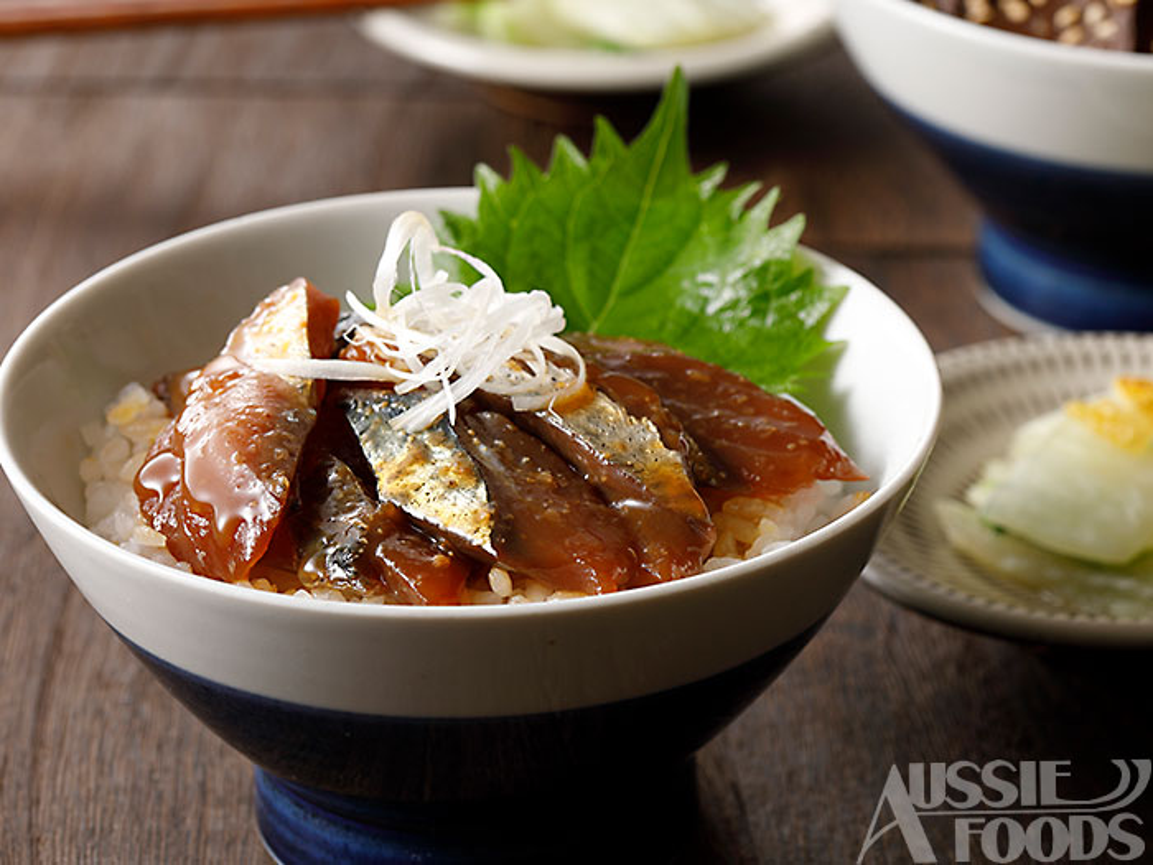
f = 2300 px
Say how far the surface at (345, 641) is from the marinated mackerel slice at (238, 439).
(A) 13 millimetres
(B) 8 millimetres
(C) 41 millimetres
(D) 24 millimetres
C
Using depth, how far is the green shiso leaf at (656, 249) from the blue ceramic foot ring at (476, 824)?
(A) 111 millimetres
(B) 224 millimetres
A
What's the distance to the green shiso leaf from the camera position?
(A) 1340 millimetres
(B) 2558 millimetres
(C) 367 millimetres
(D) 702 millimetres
C
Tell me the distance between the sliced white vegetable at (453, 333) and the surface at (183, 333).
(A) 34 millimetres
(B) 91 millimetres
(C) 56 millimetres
C
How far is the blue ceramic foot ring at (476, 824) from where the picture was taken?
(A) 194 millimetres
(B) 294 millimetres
B
